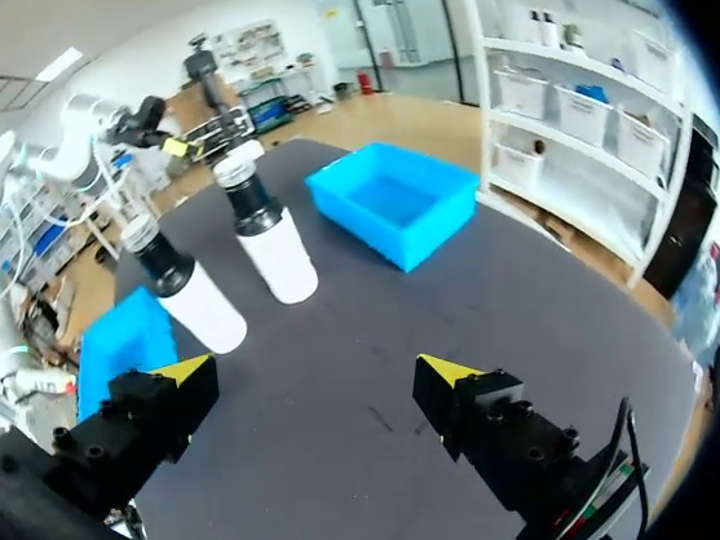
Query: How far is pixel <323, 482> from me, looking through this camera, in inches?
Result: Approximately 7.9 in.
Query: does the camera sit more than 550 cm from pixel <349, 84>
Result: No
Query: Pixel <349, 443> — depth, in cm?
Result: Roughly 22.7 cm from the viewpoint.
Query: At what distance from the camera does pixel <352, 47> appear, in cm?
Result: It's roughly 338.9 cm from the lens.
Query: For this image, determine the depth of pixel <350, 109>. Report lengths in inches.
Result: Close to 131.9 in.
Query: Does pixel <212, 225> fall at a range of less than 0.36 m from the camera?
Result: No
